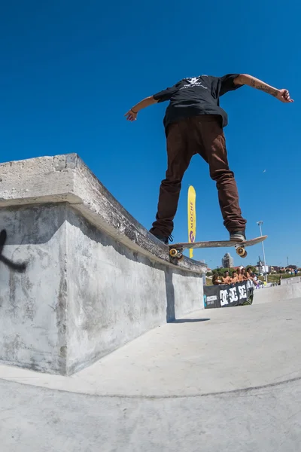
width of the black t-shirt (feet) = 1.5
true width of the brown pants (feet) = 1.7
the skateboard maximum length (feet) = 2.6
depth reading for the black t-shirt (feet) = 10.2
